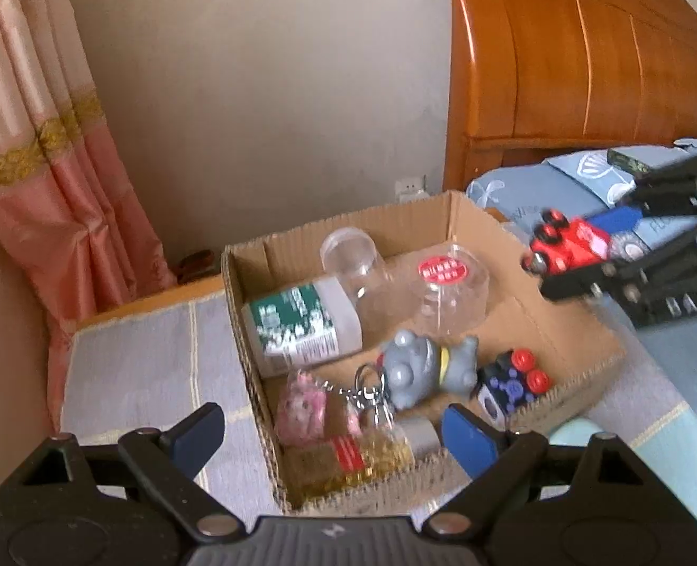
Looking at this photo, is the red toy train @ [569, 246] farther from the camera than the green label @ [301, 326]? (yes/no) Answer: No
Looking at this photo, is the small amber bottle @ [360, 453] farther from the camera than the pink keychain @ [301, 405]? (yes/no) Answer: No
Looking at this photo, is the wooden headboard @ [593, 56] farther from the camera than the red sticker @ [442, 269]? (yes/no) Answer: Yes
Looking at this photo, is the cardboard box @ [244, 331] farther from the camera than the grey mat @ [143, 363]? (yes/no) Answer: No
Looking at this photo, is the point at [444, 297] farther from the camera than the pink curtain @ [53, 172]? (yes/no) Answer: No
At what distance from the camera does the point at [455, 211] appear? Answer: 415 mm
